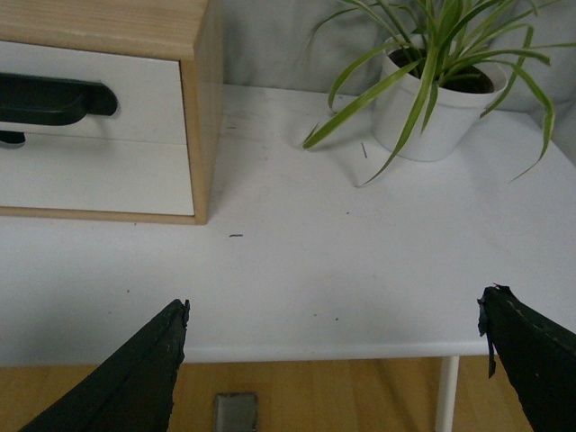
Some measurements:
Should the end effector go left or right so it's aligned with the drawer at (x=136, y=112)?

left

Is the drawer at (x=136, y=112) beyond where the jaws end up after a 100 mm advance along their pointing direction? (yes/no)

yes

